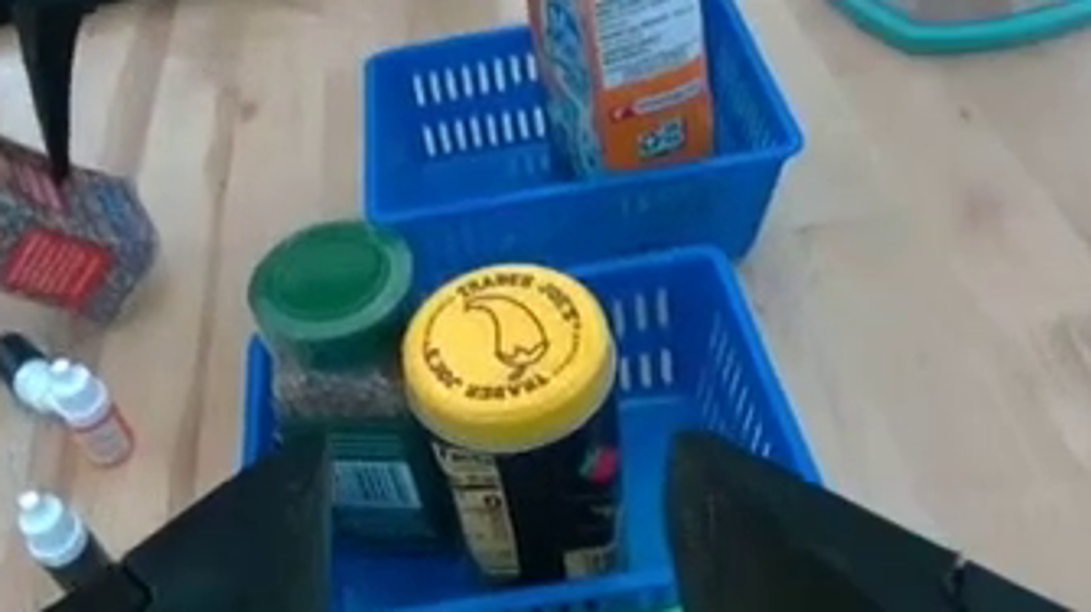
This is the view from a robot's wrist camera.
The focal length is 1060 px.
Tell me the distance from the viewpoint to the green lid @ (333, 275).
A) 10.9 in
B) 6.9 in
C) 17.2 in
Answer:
A)
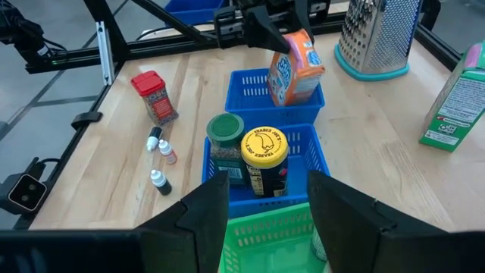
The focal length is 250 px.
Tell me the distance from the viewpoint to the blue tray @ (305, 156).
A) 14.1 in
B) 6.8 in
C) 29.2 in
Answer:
A)
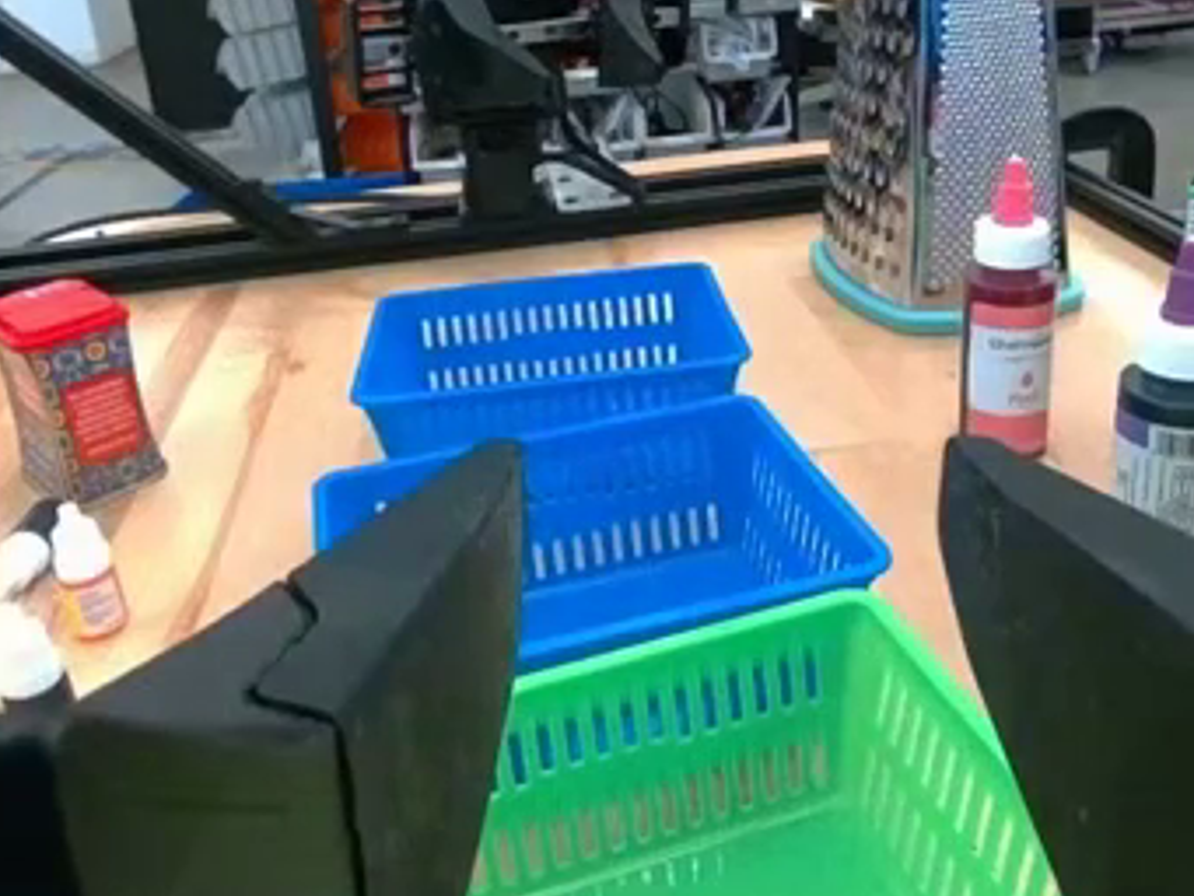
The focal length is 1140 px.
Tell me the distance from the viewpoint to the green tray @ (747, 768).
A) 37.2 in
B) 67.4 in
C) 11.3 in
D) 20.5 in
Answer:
C)
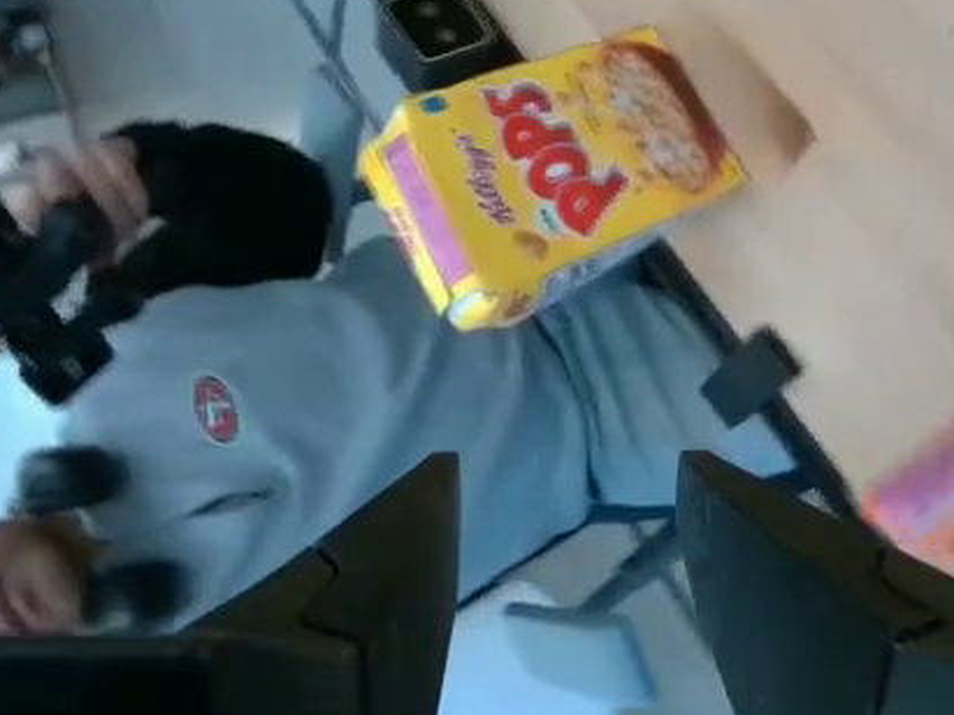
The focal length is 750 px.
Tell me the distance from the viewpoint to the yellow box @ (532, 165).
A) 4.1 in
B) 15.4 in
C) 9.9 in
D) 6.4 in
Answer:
C)
